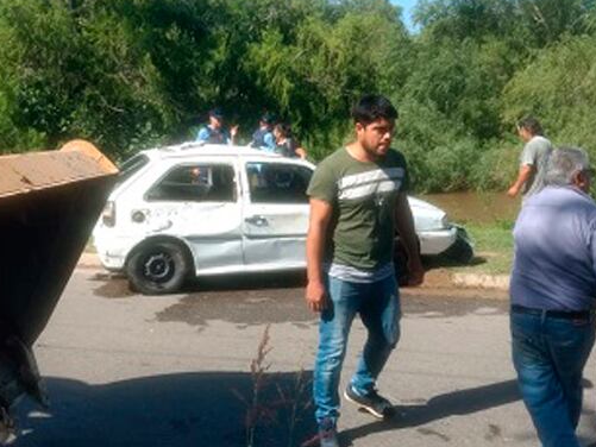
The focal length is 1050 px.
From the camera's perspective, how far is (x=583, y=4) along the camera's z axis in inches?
1593

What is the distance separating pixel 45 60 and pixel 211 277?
38.8 ft

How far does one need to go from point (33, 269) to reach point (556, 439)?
96.2 inches

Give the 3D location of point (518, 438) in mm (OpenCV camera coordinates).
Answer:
(1199, 1170, 5694)

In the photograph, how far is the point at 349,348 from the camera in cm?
771

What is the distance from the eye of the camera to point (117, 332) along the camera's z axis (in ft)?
27.6

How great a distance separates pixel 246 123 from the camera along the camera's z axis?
84.8 feet

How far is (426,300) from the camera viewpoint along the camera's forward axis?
389 inches

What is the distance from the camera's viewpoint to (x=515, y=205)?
20904 millimetres

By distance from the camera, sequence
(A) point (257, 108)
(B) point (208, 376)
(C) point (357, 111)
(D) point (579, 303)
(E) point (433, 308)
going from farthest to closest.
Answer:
(A) point (257, 108) > (E) point (433, 308) > (B) point (208, 376) > (C) point (357, 111) > (D) point (579, 303)

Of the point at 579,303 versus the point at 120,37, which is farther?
the point at 120,37

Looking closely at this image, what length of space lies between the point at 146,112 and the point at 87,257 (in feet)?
34.3

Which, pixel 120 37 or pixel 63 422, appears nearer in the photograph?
pixel 63 422

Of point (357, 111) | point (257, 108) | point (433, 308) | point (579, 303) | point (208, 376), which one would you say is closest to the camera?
point (579, 303)

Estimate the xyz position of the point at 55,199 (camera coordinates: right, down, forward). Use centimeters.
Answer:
(-102, -10, 442)

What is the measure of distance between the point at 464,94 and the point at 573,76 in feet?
40.1

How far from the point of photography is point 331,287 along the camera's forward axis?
540 cm

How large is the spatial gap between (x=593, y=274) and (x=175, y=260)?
6221mm

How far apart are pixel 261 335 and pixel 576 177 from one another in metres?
4.23

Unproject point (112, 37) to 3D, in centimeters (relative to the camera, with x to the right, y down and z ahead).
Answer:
(-380, -381, 2154)

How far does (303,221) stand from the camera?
10.4 meters

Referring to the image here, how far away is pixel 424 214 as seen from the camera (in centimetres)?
1084

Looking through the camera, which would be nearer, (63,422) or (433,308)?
(63,422)
